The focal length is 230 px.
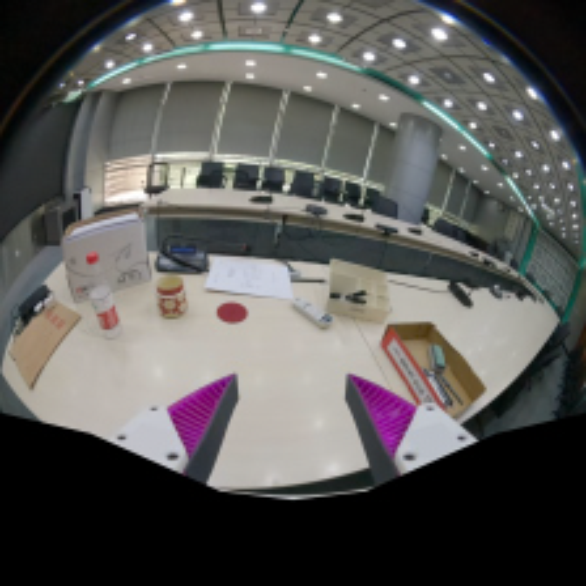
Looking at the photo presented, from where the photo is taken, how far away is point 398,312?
2.713ft

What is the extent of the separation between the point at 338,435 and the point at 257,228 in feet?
6.62

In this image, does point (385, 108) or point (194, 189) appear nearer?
point (194, 189)

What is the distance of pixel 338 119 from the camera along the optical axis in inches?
176.56

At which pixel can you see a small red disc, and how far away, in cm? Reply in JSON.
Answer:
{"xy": [231, 312], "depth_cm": 63.9}

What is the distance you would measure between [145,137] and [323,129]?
13.891 ft

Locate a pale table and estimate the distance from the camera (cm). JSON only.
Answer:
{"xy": [275, 354], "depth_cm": 54.4}

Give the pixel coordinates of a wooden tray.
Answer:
(40, 341)

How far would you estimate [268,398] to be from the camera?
43.4 centimetres

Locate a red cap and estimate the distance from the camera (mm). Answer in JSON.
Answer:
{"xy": [105, 312], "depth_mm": 399}

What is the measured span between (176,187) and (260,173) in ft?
6.34

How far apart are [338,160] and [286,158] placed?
4.744 feet

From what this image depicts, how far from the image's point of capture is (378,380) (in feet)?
1.72

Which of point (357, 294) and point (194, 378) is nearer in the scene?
point (194, 378)

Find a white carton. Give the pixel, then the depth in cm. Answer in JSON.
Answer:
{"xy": [108, 255], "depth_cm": 51.2}

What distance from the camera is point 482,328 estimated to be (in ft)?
2.84

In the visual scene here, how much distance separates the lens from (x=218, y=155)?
166.07 inches

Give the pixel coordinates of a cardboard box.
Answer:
[359,289]

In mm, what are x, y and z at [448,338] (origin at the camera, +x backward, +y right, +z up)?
(-735, 607, -185)

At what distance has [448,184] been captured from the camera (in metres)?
6.07

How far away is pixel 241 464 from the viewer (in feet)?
0.98

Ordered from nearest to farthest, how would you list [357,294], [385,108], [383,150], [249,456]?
[249,456]
[357,294]
[385,108]
[383,150]

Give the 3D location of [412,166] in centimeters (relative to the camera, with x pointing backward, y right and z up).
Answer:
(-362.1, 236.3, 252.4)
